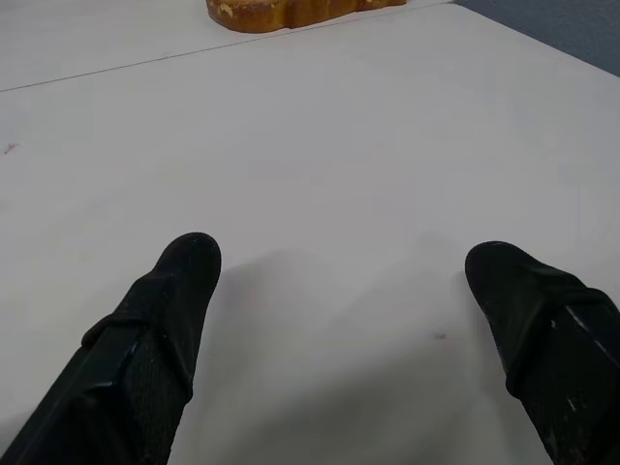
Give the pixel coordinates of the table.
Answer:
(319,145)

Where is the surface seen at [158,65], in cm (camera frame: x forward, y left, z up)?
(27.7, 10.6, 12.3)

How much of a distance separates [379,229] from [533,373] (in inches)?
3.05

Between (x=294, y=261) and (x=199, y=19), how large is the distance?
1.002ft

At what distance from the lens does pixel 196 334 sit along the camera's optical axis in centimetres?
8.4

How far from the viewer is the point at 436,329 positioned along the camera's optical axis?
4.50 inches

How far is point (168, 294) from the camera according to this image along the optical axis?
7.2 centimetres

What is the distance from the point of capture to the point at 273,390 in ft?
0.336

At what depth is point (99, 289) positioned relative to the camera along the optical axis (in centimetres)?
13.0

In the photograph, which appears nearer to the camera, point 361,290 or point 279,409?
point 279,409

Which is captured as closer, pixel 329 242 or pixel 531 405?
pixel 531 405

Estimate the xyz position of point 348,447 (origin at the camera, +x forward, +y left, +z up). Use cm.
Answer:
(9.3, -1.1, -5.2)

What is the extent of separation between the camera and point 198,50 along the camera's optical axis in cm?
29.4

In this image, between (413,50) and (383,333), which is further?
(413,50)

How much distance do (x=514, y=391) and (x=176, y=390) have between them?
0.068 m

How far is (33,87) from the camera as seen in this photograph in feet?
0.838

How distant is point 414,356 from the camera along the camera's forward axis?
0.357ft

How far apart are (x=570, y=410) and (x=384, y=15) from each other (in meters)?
0.347
